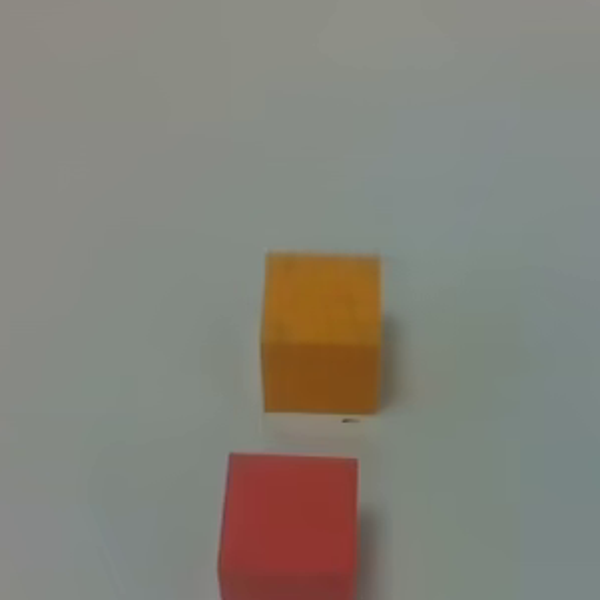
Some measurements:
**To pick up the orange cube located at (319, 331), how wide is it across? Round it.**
about 0.04 metres

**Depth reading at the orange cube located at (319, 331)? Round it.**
about 0.41 metres

